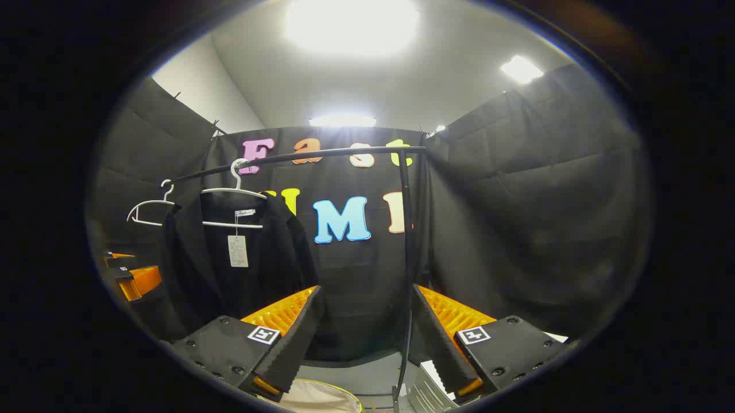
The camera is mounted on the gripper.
### Could you estimate how far the spot at pixel <260, 96> is from the camera, in metres? Reply in plain English.
From the lens, the spot at pixel <260, 96> is about 1.78 metres away.

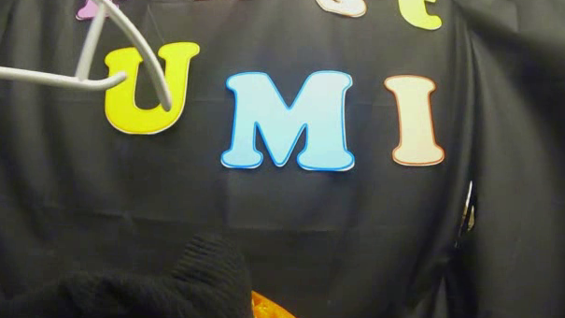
### Could you estimate how far the spot at pixel <415, 249> is from the camera, in metres? Reply in plain English.
From the lens, the spot at pixel <415, 249> is about 0.77 metres away.

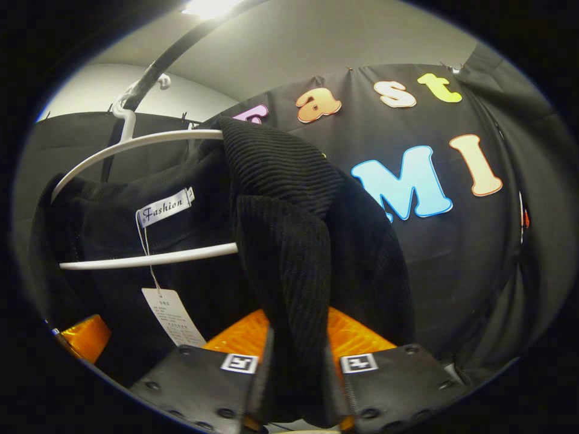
### Could you estimate how far the spot at pixel <435, 194> is from the camera, in metres? Reply in plain English.
From the lens, the spot at pixel <435, 194> is about 0.57 metres away.

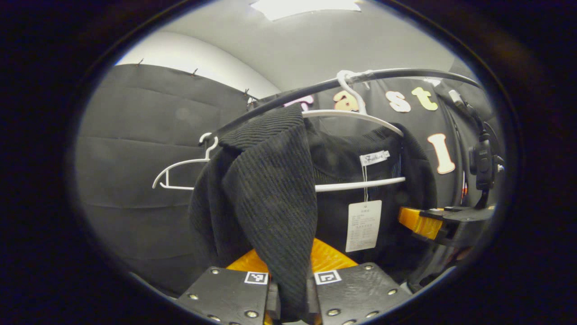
### Could you estimate how far the black ribbed garment at <262, 190> is from the camera, in metres? Reply in plain English.
From the lens, the black ribbed garment at <262, 190> is about 0.09 metres away.

